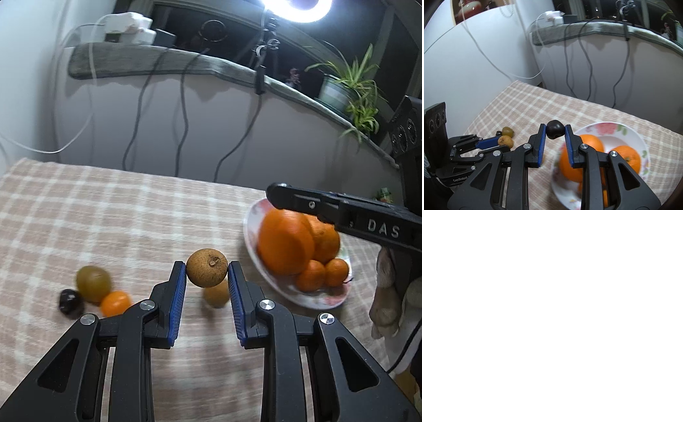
- Has the small dark fruit @ column 555, row 129 got more than 7.3 in of space between it and the camera?
- nope
- Has the floral plate @ column 633, row 131 got more than 3 in of space between it and the camera?
- yep
- Has pixel column 580, row 181 got more than 3 in of space between it and the camera?
- yep
- Has pixel column 605, row 101 got more than 14 in of space between it and the camera?
- yep
- Has pixel column 491, row 83 got more than 10 in of space between it and the camera?
- yep
- Has pixel column 530, row 71 got more than 10 in of space between it and the camera?
- yep
